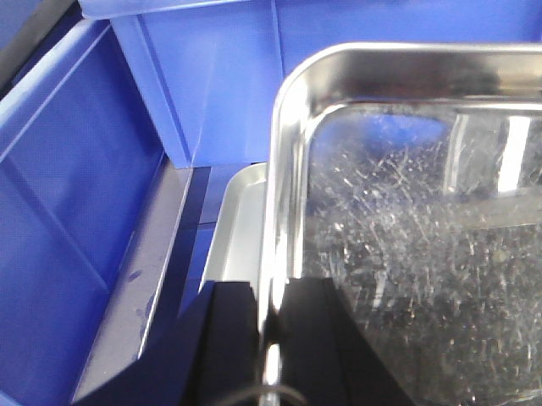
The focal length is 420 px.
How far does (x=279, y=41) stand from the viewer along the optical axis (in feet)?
1.063

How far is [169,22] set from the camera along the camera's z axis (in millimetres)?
315

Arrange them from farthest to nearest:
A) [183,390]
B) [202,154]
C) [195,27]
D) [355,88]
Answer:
1. [202,154]
2. [195,27]
3. [355,88]
4. [183,390]

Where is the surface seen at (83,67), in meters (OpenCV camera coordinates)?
(-0.137, -0.091, 0.324)

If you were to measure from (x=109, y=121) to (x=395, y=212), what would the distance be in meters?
0.263

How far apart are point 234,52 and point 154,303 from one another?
20.3 centimetres

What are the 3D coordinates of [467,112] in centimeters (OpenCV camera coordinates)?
(11.1, -3.9, 22.6)

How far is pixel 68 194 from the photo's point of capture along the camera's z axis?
297 mm

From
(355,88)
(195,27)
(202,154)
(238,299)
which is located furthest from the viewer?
(202,154)

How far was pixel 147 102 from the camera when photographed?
37.1 cm

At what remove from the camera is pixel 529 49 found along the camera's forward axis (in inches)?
8.25

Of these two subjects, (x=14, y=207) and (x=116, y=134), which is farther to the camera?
(x=116, y=134)

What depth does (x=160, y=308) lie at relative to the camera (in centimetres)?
30.9

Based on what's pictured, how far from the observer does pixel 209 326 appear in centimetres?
9.4

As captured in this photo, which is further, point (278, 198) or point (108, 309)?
point (108, 309)

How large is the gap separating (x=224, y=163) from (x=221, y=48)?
12.5 cm

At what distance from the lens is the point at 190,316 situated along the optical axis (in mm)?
95

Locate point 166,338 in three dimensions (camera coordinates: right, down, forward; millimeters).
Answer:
(-19, 32, 86)

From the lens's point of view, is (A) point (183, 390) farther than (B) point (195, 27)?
No

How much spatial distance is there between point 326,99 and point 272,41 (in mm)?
121

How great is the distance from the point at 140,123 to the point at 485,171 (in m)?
0.310

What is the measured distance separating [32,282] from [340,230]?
190mm

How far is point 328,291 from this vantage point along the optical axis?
103mm
